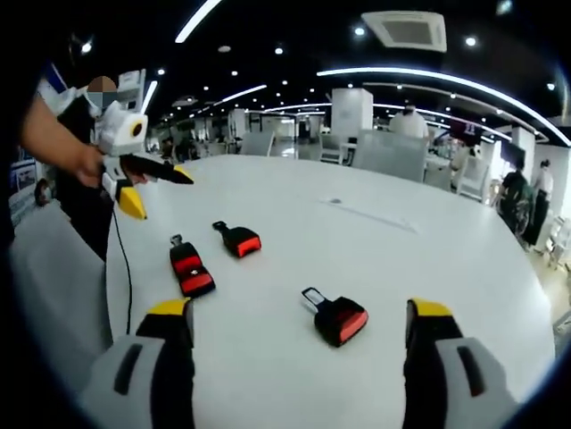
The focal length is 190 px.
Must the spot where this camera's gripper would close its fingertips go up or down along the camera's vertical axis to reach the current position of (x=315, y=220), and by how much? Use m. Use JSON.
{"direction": "up", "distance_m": 0.059}

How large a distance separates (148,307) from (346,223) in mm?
424

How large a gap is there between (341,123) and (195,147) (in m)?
4.36

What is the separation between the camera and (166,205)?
1.768ft

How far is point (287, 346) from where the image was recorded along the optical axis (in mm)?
170

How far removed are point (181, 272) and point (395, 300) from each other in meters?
0.31

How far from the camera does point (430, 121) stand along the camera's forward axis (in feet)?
13.70

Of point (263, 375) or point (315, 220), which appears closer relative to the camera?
point (263, 375)

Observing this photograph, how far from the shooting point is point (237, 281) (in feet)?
0.85

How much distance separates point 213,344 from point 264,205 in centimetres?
40.5

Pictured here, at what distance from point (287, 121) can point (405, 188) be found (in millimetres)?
6175

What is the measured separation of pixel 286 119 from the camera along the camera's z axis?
5.89 m

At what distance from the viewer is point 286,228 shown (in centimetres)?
40.7

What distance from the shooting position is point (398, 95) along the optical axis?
3986 mm

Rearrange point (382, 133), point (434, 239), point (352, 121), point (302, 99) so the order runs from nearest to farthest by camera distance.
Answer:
1. point (434, 239)
2. point (382, 133)
3. point (352, 121)
4. point (302, 99)

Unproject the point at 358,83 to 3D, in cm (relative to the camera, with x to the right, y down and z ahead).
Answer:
(182.8, -371.4, 395.0)

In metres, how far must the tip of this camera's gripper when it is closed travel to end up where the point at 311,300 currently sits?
0.10

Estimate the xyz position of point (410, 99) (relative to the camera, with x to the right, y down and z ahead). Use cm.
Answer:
(360.3, -360.3, 397.6)

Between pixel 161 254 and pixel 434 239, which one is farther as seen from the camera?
pixel 434 239

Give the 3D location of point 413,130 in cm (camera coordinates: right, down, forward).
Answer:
(157.3, -113.5, 186.1)

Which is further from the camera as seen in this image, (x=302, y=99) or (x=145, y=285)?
(x=302, y=99)

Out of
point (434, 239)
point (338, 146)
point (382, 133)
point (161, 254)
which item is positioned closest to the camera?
point (161, 254)

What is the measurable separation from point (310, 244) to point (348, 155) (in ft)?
10.45

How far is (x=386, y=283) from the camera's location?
0.25 metres

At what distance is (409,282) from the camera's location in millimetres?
245

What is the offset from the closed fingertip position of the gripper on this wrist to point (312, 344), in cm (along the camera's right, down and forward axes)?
(1.9, 7.5, 4.6)

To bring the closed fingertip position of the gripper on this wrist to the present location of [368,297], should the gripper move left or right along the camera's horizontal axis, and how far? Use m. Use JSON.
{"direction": "right", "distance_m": 0.102}
